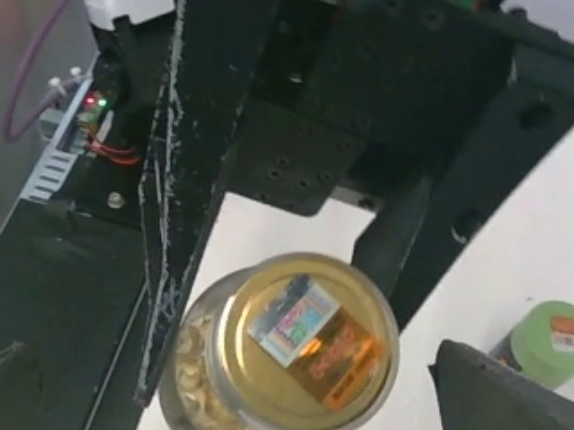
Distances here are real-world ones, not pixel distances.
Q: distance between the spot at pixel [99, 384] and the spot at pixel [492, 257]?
34.3 centimeters
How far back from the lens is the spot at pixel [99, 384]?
50.4 centimeters
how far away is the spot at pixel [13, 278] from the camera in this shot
54.1 centimeters
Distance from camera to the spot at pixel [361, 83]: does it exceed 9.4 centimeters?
Yes
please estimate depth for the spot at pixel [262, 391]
13.5 centimeters
